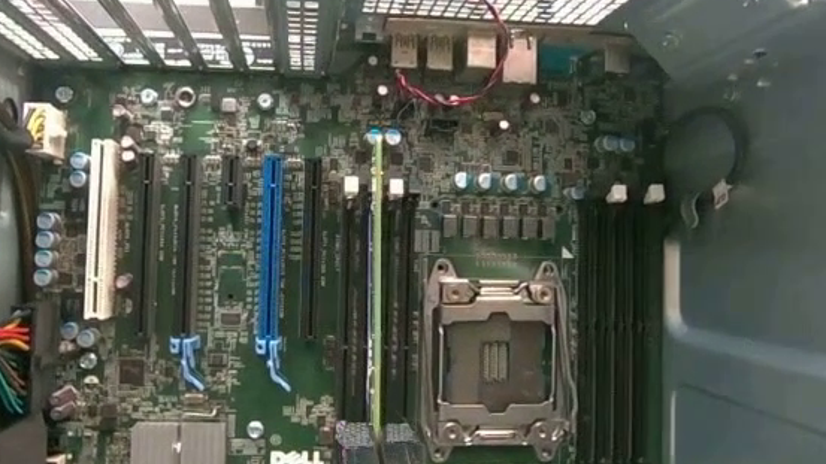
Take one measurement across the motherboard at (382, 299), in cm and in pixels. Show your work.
True size ≈ 28.6 cm
Endpoints: (63, 313), (627, 290)
Size in pixels = √((627 − 63)² + (313 − 290)²) = 564 px
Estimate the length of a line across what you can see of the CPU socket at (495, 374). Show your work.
True size ≈ 8.3 cm
Endpoints: (495, 279), (495, 445)
Size in pixels = 445 − 279 = 166 px
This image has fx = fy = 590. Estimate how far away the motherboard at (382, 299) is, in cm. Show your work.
Distance from the camera = focal length × true size / size in pixels = 590 × 28.6 / 564 = 29.9 cm
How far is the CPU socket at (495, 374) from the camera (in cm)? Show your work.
Distance from the camera = focal length × true size / size in pixels = 590 × 8.3 / 166 = 29.5 cm
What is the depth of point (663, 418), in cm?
30.6
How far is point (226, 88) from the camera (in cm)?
30.0
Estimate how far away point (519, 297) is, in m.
0.299
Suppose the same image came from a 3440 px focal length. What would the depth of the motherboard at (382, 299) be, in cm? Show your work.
Distance from the camera = focal length × true size / size in pixels = 3440 × 28.6 / 564 = 174.4 cm
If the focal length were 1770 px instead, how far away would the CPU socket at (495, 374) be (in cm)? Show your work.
Distance from the camera = focal length × true size / size in pixels = 1770 × 8.3 / 166 = 88.5 cm
